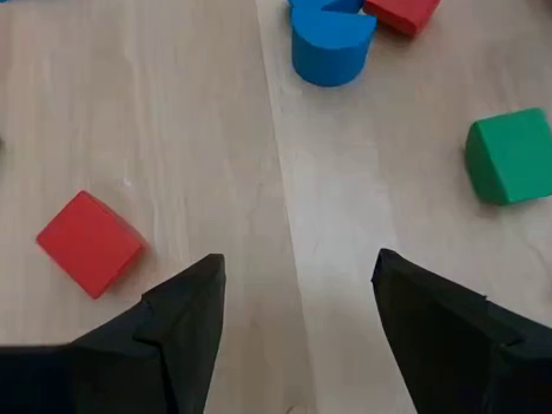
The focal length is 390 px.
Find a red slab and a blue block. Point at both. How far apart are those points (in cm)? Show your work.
Red slab: pixel (401, 7), depth ≈ 18.1 cm
Blue block: pixel (333, 34), depth ≈ 16.9 cm
Offset in the image plane ≈ 3.9 cm
Depth offset = 18.1 - 16.9 = 1.2 cm
Total distance = sqrt(offset in the image plane^2 + depth offset^2) = sqrt(3.9^2 + 1.2^2) = 4.1 cm
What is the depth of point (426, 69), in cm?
19.5
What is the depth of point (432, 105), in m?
0.189
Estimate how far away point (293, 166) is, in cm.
18.5
